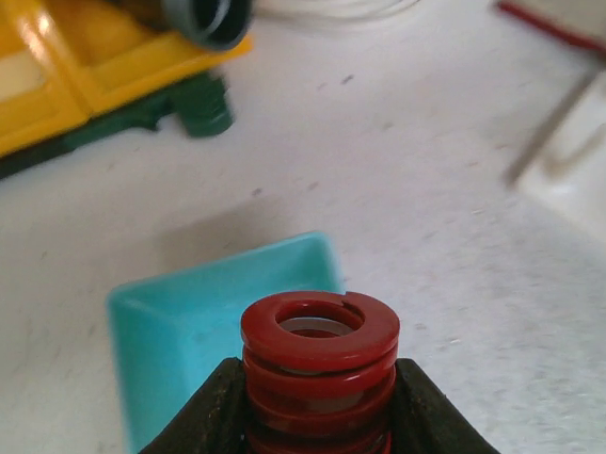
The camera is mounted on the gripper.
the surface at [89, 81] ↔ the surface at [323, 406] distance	267 millimetres
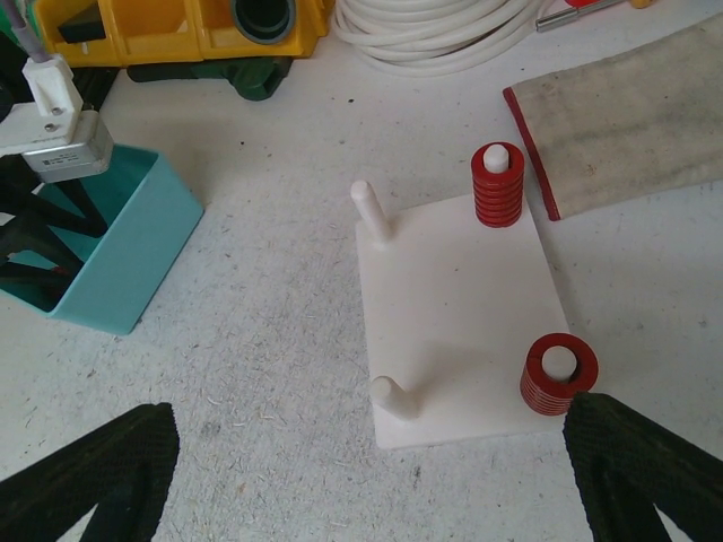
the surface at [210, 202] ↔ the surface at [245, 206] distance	39 millimetres
